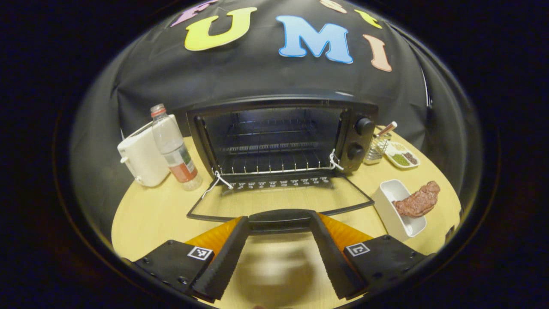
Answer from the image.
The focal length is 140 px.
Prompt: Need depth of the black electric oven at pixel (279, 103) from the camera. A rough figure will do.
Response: 182 mm

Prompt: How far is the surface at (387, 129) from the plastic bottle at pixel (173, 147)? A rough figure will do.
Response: 450 mm

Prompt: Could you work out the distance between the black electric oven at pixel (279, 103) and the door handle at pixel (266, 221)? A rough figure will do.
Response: 173 mm

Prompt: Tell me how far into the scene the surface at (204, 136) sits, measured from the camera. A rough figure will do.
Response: 216 mm

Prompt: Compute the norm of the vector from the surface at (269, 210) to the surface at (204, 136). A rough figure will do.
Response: 190 mm

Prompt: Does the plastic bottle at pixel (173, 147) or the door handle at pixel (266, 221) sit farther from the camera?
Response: the plastic bottle

